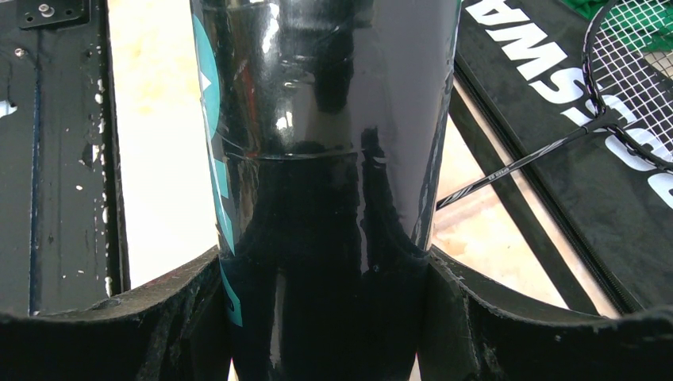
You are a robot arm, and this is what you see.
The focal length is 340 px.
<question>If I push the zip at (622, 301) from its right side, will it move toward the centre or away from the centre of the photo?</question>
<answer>Toward the centre.</answer>
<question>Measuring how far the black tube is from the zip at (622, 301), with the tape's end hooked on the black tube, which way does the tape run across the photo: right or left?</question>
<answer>Right.</answer>
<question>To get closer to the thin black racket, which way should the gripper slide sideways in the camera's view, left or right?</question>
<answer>Right.</answer>
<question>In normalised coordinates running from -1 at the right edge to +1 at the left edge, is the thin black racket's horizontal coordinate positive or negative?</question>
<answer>Negative.</answer>
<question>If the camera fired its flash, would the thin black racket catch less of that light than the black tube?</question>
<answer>Yes.</answer>
